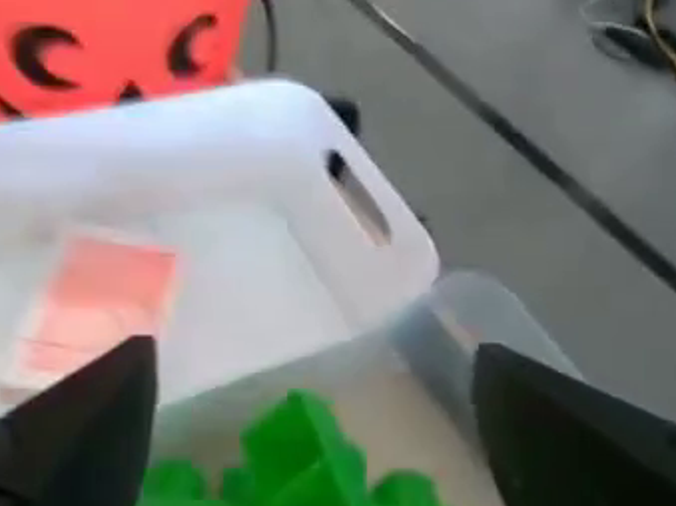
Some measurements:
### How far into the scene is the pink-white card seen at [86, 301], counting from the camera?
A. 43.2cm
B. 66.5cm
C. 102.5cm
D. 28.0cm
D

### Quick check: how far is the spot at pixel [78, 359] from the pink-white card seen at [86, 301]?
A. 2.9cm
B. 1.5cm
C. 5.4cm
A

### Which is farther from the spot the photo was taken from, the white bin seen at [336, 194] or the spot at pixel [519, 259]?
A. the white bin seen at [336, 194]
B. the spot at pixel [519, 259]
B

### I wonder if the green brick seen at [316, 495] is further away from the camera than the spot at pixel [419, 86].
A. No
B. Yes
A

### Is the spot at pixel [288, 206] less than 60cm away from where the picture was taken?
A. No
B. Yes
B

